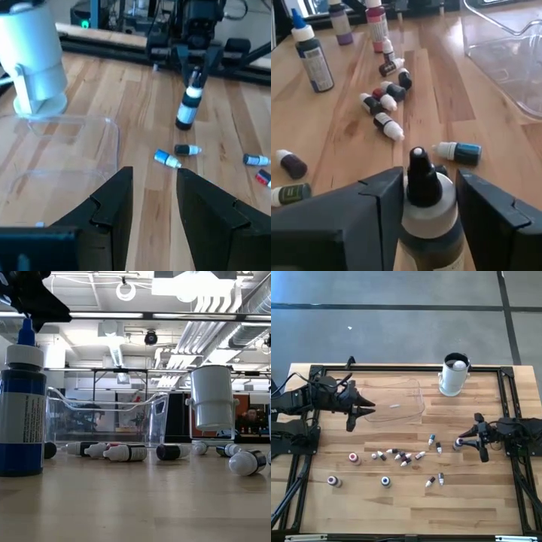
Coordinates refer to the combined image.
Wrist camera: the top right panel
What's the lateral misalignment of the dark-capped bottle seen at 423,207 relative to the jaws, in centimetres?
left: 0.5

